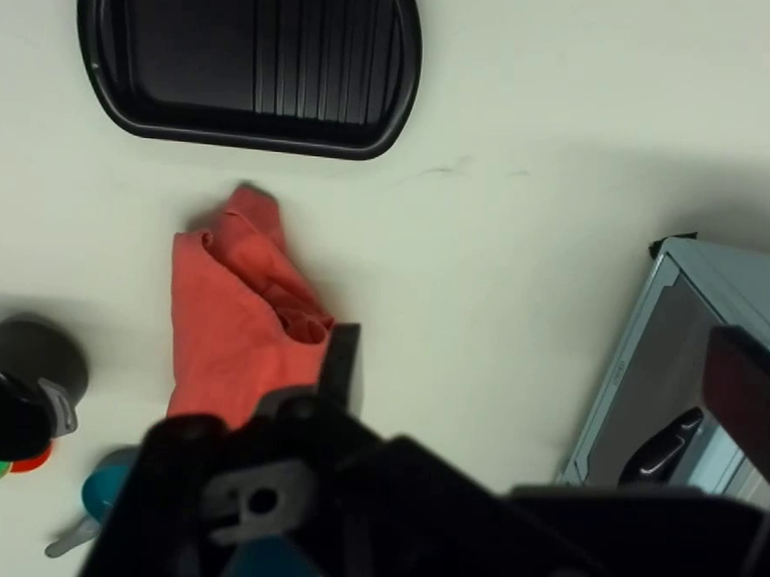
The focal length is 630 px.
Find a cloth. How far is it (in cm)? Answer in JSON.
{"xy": [251, 319], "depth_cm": 53.9}
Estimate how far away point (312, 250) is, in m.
0.59
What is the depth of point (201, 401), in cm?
56.2
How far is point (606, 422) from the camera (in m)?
0.61
